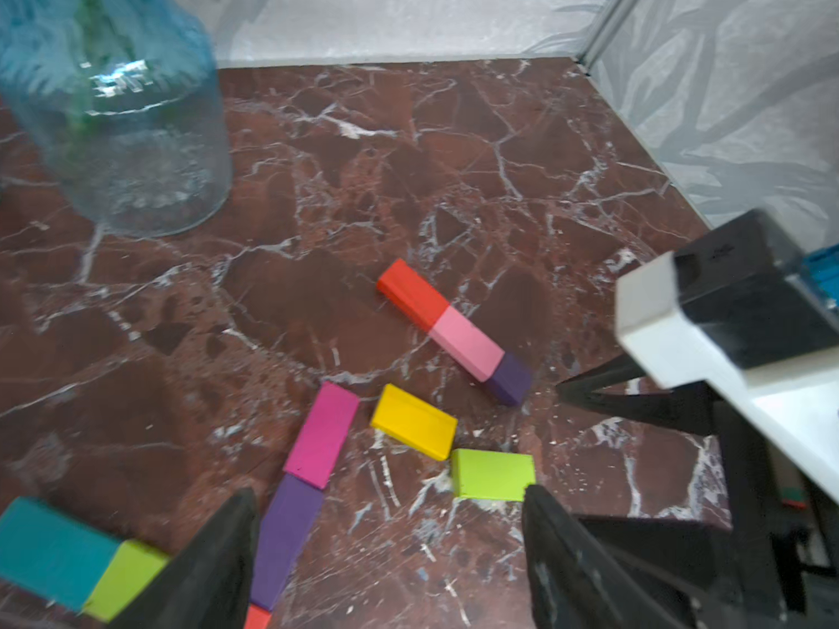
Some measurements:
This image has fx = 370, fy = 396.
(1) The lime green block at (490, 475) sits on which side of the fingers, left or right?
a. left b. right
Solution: b
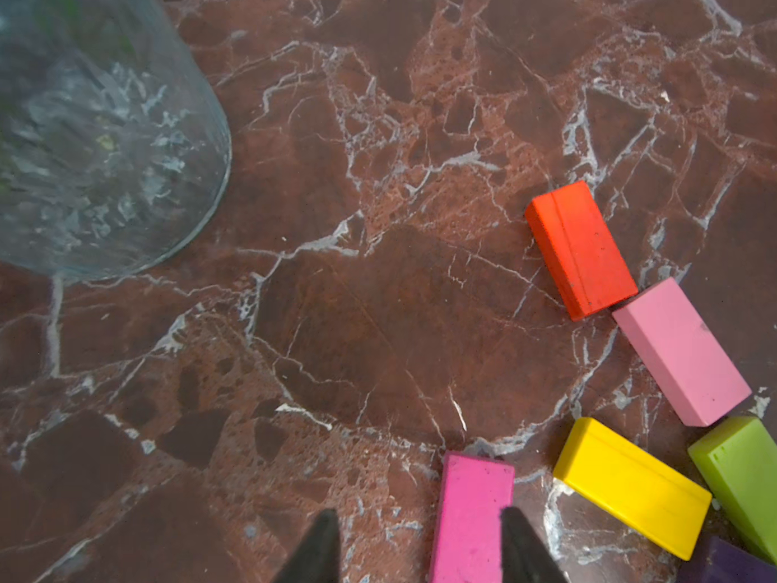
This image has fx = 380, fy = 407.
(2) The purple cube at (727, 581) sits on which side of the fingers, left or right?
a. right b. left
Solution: a
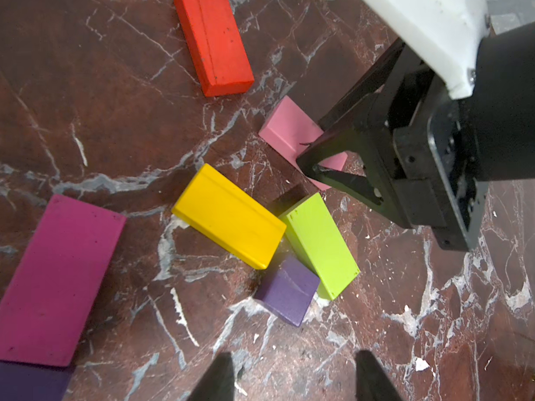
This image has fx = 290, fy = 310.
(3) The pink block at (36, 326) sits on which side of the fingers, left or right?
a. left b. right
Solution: a
